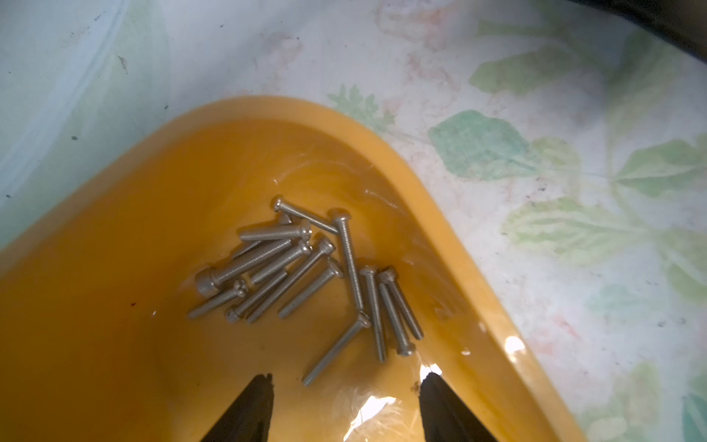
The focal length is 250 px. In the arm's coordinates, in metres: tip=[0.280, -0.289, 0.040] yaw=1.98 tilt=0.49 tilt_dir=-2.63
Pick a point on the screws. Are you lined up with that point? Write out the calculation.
Screws: at (312, 289)
Where the gripper would land: (349, 349)
Gap right in the image ≈ -0.017 m
Gap up in the image ≈ 0.027 m
Image right, in the arm's axes = (cos(yaw), sin(yaw)) = (cos(1.98), sin(1.98)) = (-0.398, 0.917)
Image up, in the arm's axes = (-sin(yaw), cos(yaw)) = (-0.917, -0.398)
Move = gap right · image right + gap up · image up = -0.017 · (-0.398, 0.917) + 0.027 · (-0.917, -0.398) = (-0.018, -0.026) m
Goal = tip + move = (0.280, -0.289) + (-0.018, -0.026) = (0.262, -0.315) m
Length of the move = √((-0.018)² + (-0.026)²) = 0.032 m
Lined up (within 0.02 m)? 0.032 ≥ 0.02, so no
